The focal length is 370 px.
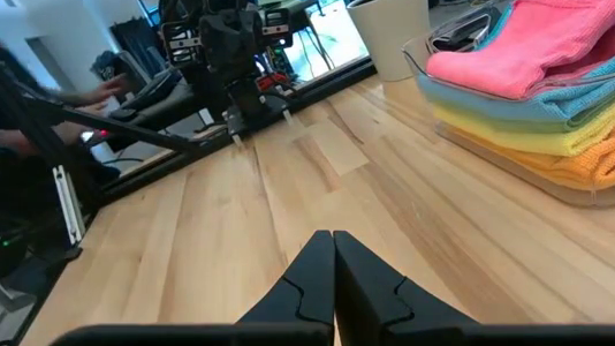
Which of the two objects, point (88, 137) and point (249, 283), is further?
point (88, 137)

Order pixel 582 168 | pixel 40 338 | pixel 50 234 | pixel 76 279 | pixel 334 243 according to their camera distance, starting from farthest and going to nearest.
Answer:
pixel 50 234 → pixel 76 279 → pixel 40 338 → pixel 582 168 → pixel 334 243

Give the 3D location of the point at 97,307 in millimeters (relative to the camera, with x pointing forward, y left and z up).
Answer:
(432, 249, -159)

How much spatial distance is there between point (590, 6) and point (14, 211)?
95.9 cm

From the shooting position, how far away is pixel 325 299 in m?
0.066

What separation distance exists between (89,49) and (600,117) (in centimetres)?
442.5

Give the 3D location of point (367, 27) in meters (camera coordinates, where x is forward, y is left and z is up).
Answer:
(0.636, -0.102, 0.246)

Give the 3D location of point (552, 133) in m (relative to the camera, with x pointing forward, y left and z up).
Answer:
(0.270, -0.176, 0.028)

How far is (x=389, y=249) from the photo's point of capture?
1.062ft

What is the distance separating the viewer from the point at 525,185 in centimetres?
32.4

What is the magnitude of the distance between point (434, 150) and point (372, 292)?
0.385 m

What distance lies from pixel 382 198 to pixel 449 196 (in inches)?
2.67

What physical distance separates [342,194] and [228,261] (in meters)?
0.147

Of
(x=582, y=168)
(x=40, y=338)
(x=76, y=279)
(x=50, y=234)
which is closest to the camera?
(x=582, y=168)

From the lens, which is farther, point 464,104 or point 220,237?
point 220,237

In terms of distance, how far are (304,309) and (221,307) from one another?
0.312 m

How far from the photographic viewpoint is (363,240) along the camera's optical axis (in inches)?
13.68

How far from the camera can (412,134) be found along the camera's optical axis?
18.84 inches

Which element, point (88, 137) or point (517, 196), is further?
point (88, 137)

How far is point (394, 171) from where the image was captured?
1.389 feet

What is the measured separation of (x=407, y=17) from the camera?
0.612 metres

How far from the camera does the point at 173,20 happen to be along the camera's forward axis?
1.868 ft

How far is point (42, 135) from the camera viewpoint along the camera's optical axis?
2.148 feet
